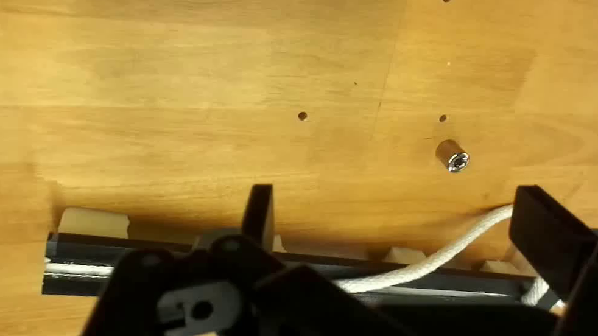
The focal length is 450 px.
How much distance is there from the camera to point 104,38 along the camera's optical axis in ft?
1.18

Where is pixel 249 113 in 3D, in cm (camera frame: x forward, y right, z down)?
(42.7, -4.7, -5.2)

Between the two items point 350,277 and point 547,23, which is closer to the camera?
point 547,23

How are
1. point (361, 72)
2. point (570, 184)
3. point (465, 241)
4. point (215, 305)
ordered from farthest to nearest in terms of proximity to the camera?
point (570, 184) → point (465, 241) → point (361, 72) → point (215, 305)

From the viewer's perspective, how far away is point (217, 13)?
0.37m

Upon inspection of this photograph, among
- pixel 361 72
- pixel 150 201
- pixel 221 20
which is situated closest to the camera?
pixel 221 20

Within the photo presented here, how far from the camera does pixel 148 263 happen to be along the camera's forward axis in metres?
0.11

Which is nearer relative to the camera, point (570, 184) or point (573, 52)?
point (573, 52)

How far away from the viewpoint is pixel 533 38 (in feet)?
1.47

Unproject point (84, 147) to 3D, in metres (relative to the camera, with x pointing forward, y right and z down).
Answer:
(0.409, -0.193, -0.019)

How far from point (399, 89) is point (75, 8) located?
0.29 m

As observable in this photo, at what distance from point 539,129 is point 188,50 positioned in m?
0.41

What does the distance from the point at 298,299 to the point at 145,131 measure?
1.180ft

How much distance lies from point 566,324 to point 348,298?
0.04m

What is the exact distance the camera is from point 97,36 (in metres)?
0.36

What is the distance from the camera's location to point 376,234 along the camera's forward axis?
565mm

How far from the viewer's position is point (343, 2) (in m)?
0.38

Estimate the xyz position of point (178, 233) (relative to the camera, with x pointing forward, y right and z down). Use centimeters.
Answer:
(49.1, -13.0, 7.1)

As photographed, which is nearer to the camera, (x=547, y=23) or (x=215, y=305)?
(x=215, y=305)

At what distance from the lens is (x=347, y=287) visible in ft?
1.66

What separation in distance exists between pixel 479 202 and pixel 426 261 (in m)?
0.11

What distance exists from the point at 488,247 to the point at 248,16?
47.0 centimetres

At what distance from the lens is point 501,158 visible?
536 millimetres
